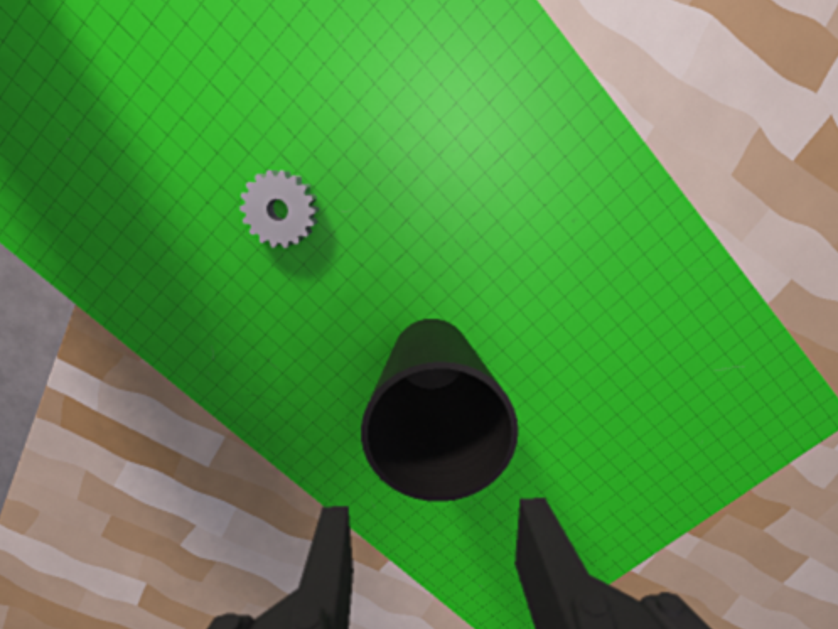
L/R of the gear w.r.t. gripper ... left
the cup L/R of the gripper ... right
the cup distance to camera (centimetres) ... 29
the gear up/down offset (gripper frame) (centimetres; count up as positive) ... 7
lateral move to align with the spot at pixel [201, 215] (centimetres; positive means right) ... -12
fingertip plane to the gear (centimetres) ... 18
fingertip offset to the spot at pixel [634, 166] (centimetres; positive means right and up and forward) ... 13, 9, 19
